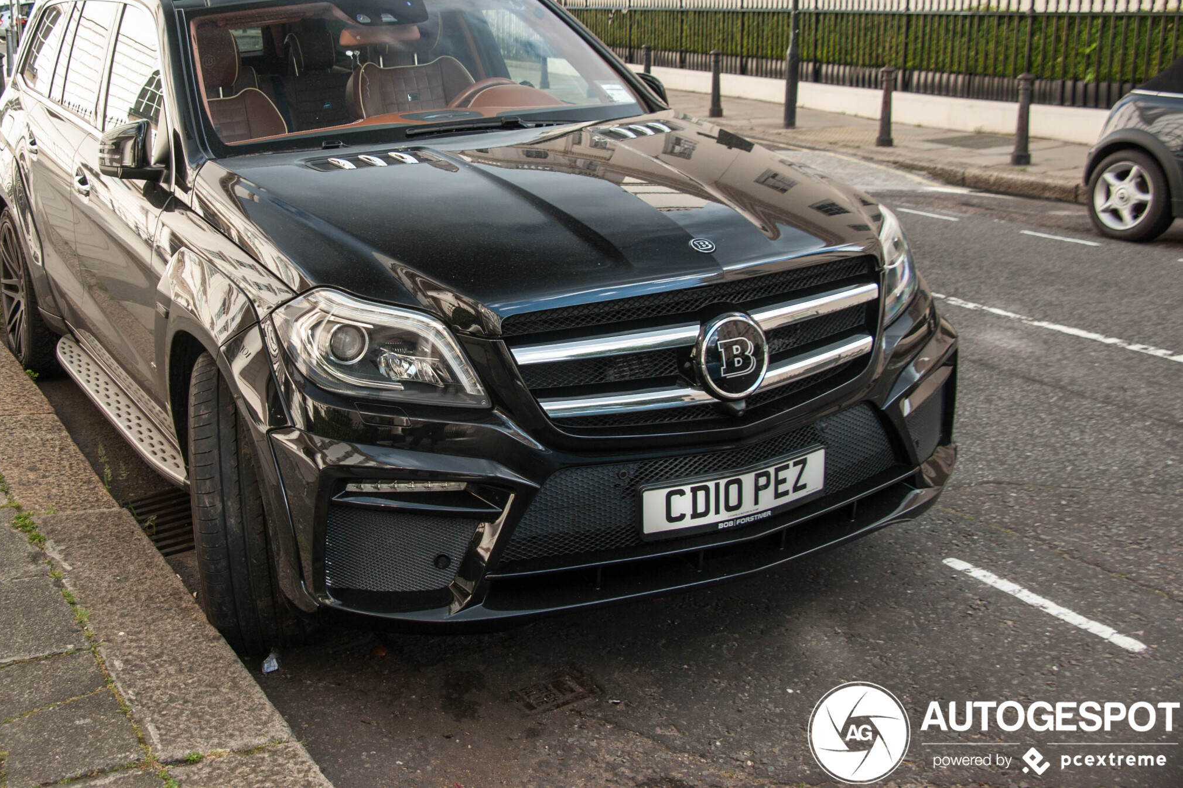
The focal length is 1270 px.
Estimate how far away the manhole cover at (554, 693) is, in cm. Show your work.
Opposite edges: (520, 701), (587, 677)
Physical size: about 18.1 cm
Size in the image = sqrt((587 - 520)^2 + (701 - 677)^2) = 71 px
Depth = focal length * physical size / size in the image = 1270 * 18.1 / 71 = 323.8 cm
